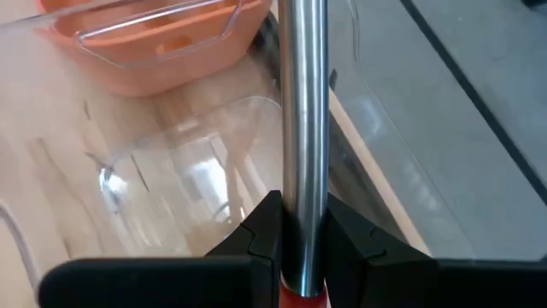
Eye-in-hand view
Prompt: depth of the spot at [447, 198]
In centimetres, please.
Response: 129.0 centimetres

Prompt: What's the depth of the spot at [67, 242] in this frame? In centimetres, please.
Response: 17.2 centimetres

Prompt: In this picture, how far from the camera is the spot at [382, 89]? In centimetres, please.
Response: 140.0 centimetres

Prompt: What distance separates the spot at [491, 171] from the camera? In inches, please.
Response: 54.9 inches

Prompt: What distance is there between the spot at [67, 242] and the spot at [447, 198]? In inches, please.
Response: 57.6 inches

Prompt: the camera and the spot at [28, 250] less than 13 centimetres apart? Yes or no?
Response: No

